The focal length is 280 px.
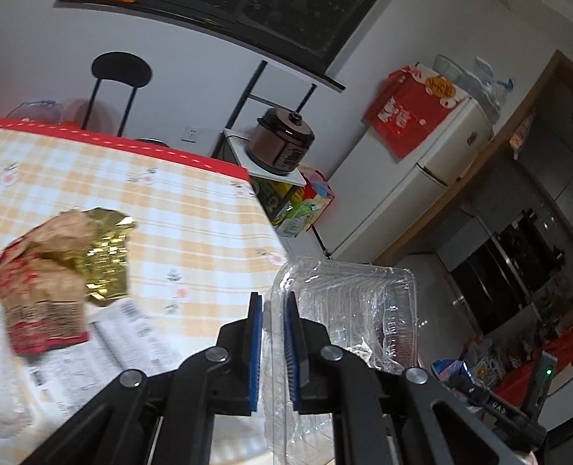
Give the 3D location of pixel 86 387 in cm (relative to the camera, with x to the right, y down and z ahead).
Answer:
(-19.4, 15.4, 18.5)

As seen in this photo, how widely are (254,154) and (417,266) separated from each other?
2.13 meters

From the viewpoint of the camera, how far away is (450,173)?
1458mm

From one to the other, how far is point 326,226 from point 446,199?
2.883ft

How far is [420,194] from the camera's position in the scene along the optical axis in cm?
152.0

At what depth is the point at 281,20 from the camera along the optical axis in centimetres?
114.4

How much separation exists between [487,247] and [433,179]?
1810 millimetres

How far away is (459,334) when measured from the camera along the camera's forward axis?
2.23 meters

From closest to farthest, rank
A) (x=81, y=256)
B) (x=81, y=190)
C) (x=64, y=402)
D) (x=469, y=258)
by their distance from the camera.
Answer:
(x=64, y=402), (x=81, y=256), (x=81, y=190), (x=469, y=258)

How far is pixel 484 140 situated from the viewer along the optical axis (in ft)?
4.28

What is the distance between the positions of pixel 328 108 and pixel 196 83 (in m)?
0.81

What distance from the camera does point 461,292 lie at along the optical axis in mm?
2720

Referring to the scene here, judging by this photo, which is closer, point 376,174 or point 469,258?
point 376,174

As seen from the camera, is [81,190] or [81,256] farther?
[81,190]

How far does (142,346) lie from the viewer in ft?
0.76

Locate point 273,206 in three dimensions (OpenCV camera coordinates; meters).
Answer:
(-0.073, -0.153, 1.626)

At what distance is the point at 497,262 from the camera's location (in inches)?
93.85
